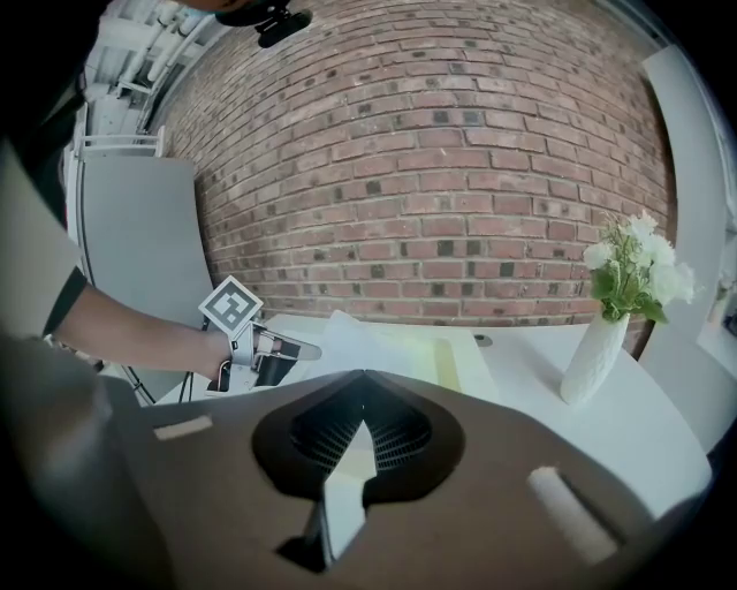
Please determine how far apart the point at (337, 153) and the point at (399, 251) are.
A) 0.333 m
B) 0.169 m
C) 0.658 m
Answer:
A
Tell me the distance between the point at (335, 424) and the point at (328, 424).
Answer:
0.007 m
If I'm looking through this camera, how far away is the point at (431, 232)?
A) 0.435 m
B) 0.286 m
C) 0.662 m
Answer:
A
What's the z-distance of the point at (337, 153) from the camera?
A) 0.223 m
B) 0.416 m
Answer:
B
